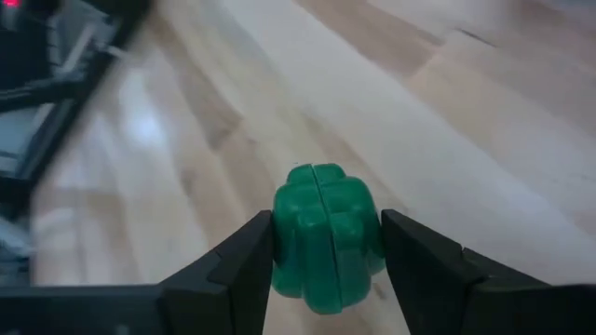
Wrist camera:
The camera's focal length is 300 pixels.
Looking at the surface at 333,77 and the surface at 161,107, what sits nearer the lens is the surface at 333,77.
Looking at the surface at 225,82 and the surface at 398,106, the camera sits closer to the surface at 398,106.
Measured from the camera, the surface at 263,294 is 0.085 meters away.
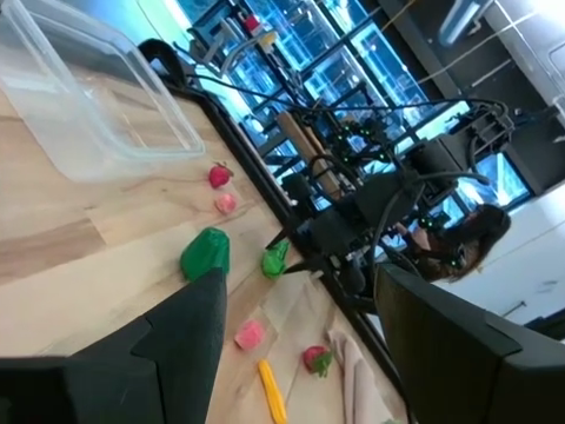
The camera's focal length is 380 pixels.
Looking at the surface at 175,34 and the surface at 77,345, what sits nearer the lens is the surface at 77,345.
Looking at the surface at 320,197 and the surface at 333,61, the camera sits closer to the surface at 320,197.
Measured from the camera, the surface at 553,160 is 4.039 meters away.
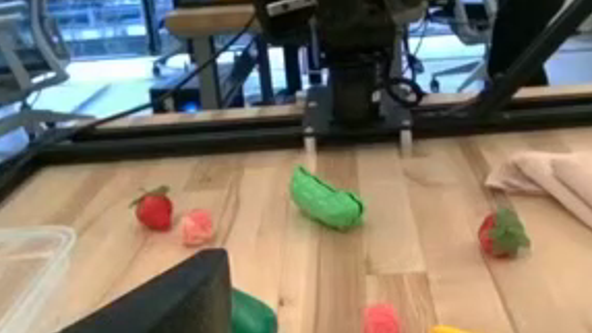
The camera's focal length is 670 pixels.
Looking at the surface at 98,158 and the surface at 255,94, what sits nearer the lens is the surface at 98,158.
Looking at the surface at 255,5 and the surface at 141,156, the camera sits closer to the surface at 255,5.
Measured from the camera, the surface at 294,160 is 0.736 meters away.
